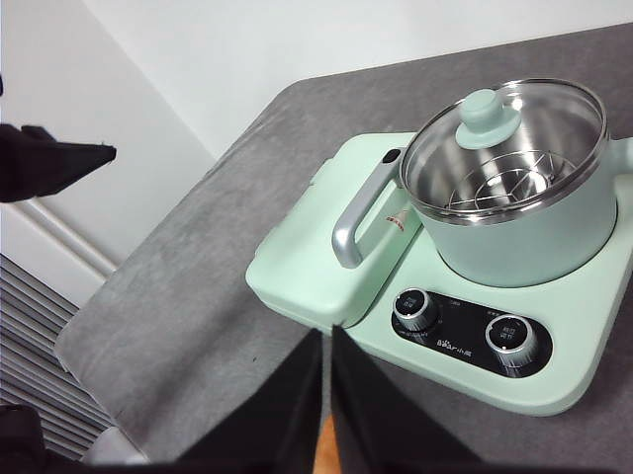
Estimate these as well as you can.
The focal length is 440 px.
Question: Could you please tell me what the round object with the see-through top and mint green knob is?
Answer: It is a cooking pot with a glass lid.

Question: What's the spatial distance between pixel (161, 293) and the spot at (524, 248)?
Answer: 61.2 centimetres

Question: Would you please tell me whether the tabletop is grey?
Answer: Yes, it is grey.

Question: Ranking pixel (157, 369) and pixel (363, 253) by distance from the camera, which comes out farther?
Answer: pixel (157, 369)

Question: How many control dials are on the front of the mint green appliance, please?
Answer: There are two control dials.

Question: What's the z-distance of pixel (122, 80) from the camera?
Answer: 147.3 centimetres

Question: Is the spot at (524, 248) in excess of 20 centimetres from the lens? (yes/no)
Answer: yes

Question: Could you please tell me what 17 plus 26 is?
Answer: It is 43.

